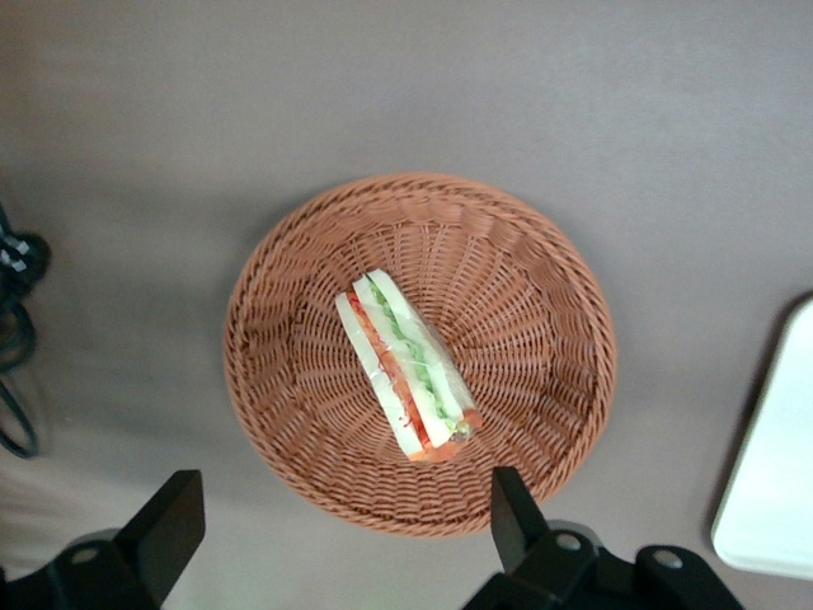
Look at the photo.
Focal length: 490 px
Determine whether the sandwich is narrower than 100 mm.
Answer: Yes.
More than 590 mm wide: is that true of the round reddish-brown basket?
Answer: No.
Please estimate how far the round reddish-brown basket at x=535, y=280 lies from the beige tray at x=769, y=482.
Answer: About 281 mm apart.
